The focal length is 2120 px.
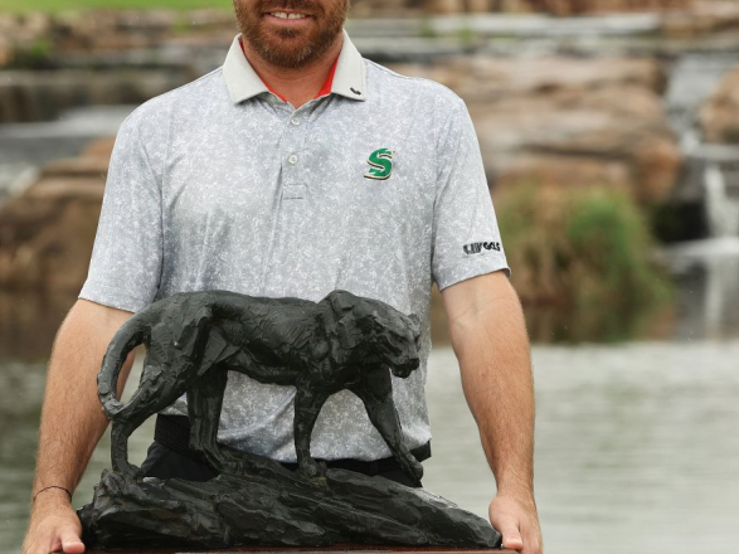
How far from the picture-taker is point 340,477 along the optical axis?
11.2 feet

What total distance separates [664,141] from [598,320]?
19.4 feet

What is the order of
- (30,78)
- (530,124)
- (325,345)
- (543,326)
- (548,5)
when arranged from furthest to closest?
(548,5) → (30,78) → (530,124) → (543,326) → (325,345)

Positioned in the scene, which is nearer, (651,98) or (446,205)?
(446,205)

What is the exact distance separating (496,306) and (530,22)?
25.4 m

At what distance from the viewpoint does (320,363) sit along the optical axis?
334cm

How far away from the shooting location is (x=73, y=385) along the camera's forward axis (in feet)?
11.5

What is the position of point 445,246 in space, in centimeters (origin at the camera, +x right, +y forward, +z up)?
(13, 352, 5)

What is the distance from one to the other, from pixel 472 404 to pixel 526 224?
38.5 feet

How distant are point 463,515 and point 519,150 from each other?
16.3 meters

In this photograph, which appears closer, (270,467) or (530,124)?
(270,467)

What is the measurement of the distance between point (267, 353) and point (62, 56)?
24461 mm

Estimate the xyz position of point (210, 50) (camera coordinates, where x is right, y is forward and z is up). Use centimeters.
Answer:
(-195, 2608, 278)

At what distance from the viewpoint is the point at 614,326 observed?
14.1 m

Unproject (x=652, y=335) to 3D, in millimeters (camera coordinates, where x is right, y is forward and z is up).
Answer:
(1805, 13603, -373)

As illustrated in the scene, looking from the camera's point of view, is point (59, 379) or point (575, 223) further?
point (575, 223)

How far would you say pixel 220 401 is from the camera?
11.4 feet

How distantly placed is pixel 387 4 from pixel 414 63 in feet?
18.5

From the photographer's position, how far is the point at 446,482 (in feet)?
27.9

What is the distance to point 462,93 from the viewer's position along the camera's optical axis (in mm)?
20734

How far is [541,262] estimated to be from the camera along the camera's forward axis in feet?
49.6

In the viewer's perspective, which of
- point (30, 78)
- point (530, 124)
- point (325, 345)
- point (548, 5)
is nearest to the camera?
point (325, 345)

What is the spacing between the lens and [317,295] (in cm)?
344
